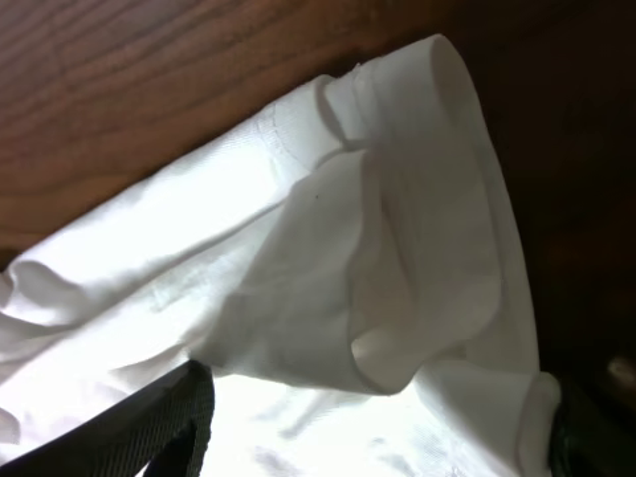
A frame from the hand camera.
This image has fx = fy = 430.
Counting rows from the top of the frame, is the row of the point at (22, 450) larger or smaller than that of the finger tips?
larger

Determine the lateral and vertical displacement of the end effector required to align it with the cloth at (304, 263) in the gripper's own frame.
left 17 millimetres / up 24 millimetres

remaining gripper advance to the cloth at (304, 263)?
16 millimetres

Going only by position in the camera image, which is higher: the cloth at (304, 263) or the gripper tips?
the cloth at (304, 263)

